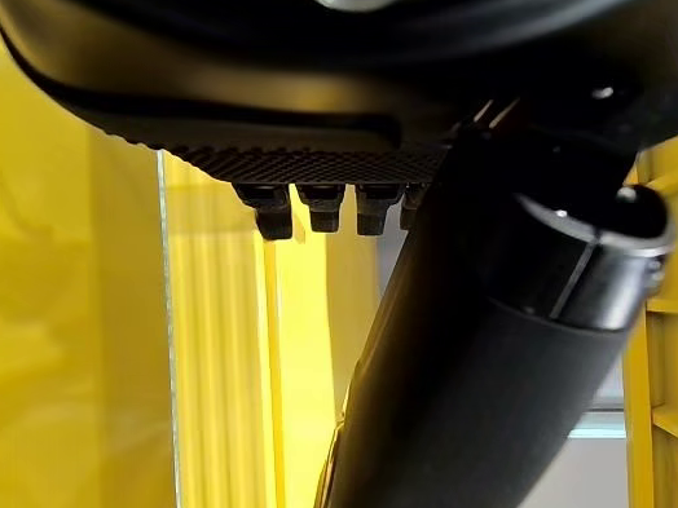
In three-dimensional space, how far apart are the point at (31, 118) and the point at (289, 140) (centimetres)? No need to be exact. ~15 centimetres
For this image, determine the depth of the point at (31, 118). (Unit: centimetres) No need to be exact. Close to 16 centimetres.
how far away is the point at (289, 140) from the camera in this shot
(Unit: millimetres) Depth: 69 millimetres.
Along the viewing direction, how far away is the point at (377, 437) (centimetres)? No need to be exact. Looks like 8 centimetres.
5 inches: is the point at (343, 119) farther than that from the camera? No.
